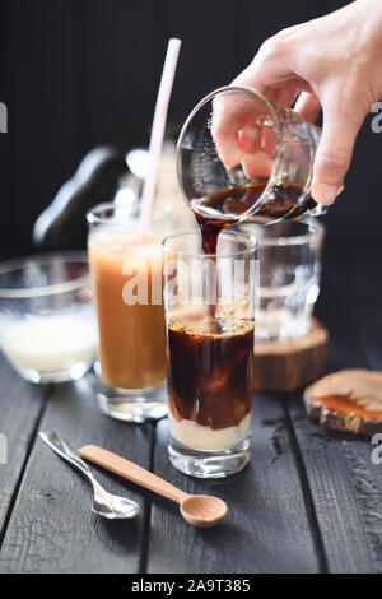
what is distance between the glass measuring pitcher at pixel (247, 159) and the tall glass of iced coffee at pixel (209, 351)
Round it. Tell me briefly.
Roughly 13 cm in a straight line.
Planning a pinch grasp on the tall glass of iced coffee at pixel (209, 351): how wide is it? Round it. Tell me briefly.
5 cm wide.
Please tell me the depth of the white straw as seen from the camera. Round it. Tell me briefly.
The camera is 75 cm from the white straw.
